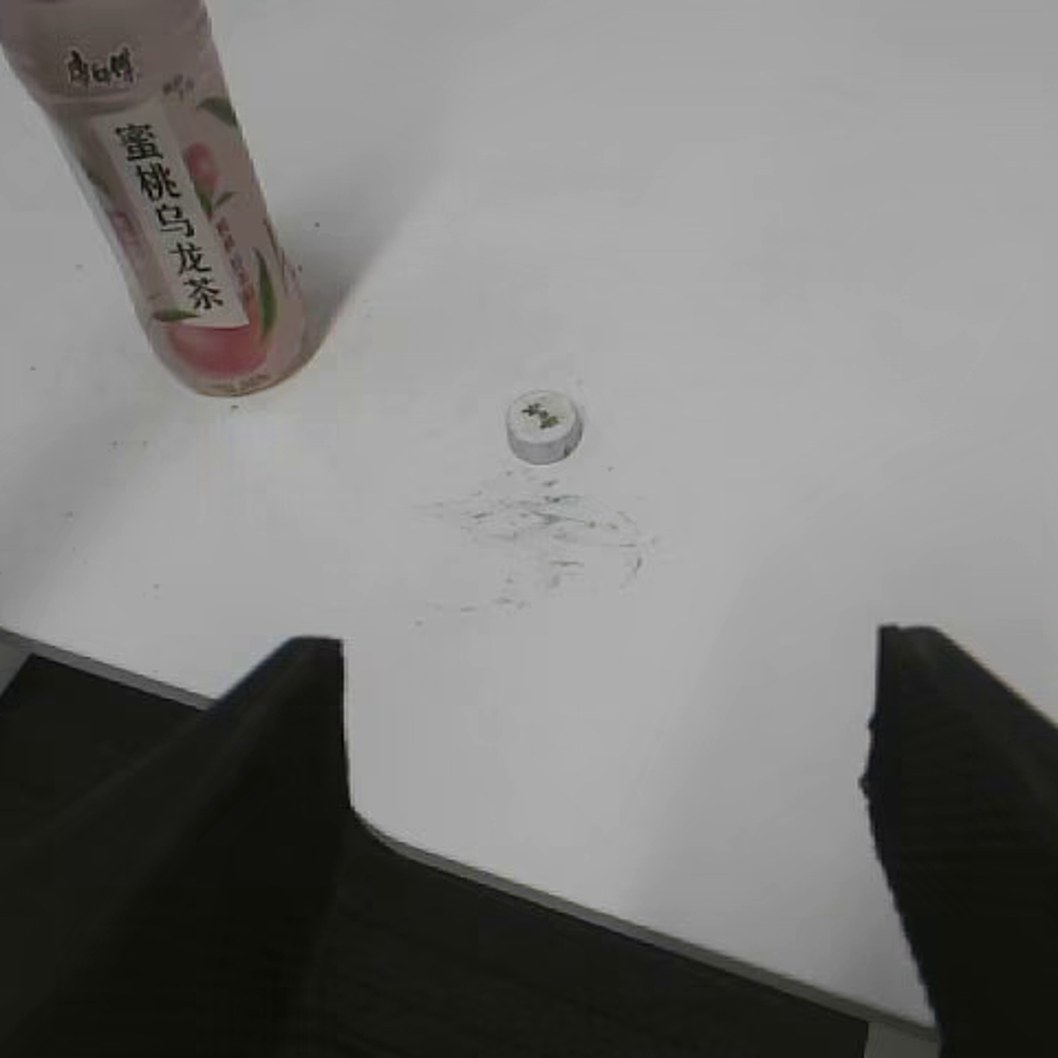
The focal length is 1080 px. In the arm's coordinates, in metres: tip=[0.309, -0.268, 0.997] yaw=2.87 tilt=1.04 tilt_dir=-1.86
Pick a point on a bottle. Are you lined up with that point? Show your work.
Bottle: at (126, 82)
Where the gripper would land if it went straight down: (577, 1049)
Error right in the picture ≈ -0.149 m
Error up in the picture ≈ 0.262 m
Picture right, in the arm's axes = (cos(yaw), sin(yaw)) = (cos(2.87), sin(2.87)) = (-0.963, 0.268)
Picture up, in the arm's axes = (-sin(yaw), cos(yaw)) = (-0.268, -0.963)
Move = error right · picture right + error up · picture up = -0.149 · (-0.963, 0.268) + 0.262 · (-0.268, -0.963) = (0.073, -0.292) m
Goal = tip + move = (0.309, -0.268) + (0.073, -0.292) = (0.382, -0.560) m
Length of the move = √(0.073² + (-0.292)²) = 0.301 m
Lined up (within 0.02 m)? 0.301 ≥ 0.02, so no
